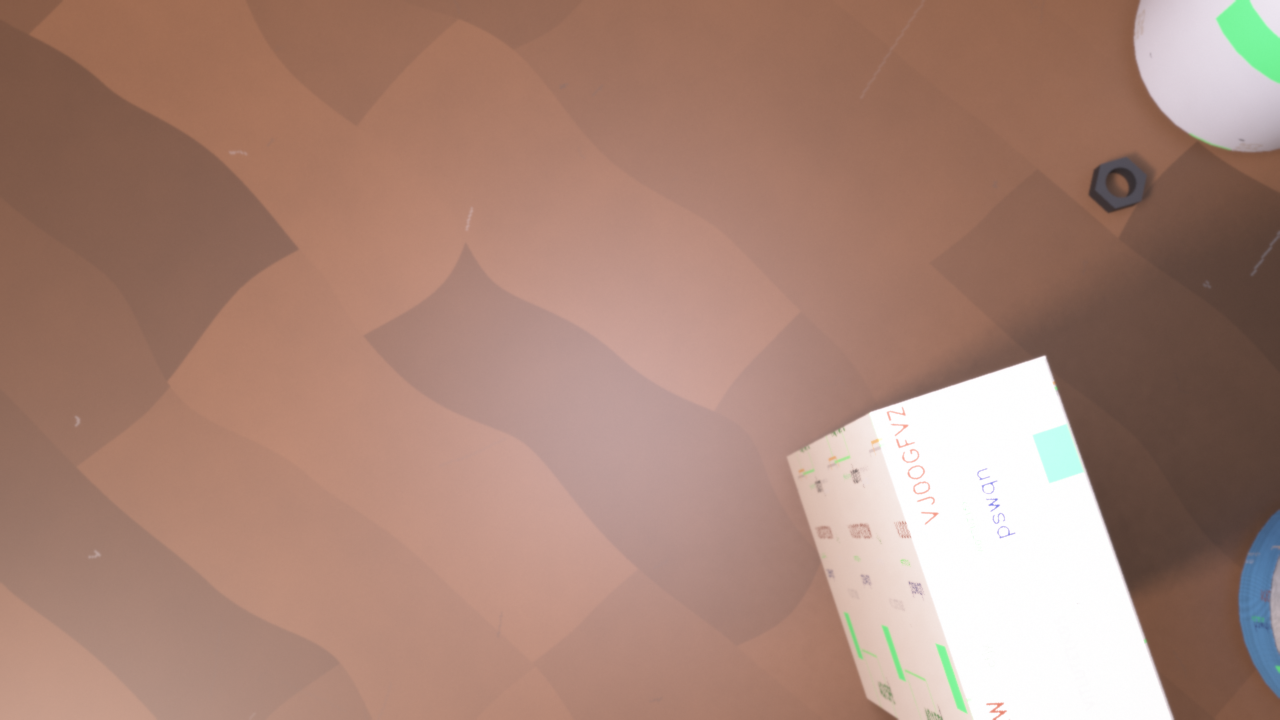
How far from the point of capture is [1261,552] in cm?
52.0

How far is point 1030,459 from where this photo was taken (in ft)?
1.146

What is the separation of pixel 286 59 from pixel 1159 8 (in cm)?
29.5

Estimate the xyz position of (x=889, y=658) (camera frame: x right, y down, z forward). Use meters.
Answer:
(0.070, 0.083, 0.445)

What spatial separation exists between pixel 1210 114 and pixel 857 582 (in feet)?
0.659

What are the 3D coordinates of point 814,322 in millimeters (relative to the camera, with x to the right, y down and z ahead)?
(60, -13, 543)

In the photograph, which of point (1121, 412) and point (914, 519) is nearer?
point (914, 519)

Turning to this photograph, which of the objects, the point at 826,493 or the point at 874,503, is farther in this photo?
the point at 826,493

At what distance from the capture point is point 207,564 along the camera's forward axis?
0.533 m

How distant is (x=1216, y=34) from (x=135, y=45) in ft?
1.171

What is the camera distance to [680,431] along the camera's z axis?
539 millimetres

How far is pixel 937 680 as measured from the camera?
0.375 m

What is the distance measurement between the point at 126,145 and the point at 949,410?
326 millimetres

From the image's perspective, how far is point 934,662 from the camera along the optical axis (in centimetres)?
37.1

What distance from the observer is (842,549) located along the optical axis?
1.543ft

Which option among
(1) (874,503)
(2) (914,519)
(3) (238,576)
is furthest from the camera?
(3) (238,576)

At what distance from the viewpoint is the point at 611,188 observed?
1.799 ft

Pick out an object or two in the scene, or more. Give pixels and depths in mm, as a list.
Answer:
- nut [1131, 178]: 545 mm
